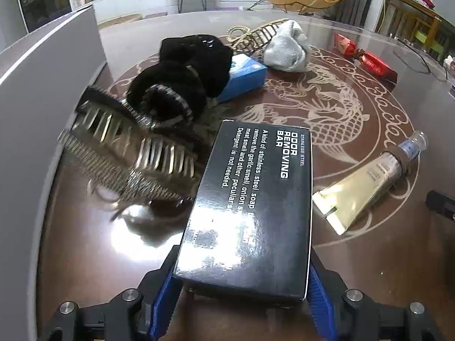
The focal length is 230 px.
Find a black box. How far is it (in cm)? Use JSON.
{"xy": [252, 206], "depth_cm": 10.6}
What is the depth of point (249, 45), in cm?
22.5
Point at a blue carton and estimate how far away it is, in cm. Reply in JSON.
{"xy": [244, 78], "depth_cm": 19.7}
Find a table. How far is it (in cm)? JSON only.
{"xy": [376, 261], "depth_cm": 13.1}
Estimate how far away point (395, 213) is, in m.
0.151
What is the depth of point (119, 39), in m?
0.318
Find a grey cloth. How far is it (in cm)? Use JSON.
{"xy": [289, 46], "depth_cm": 20.7}
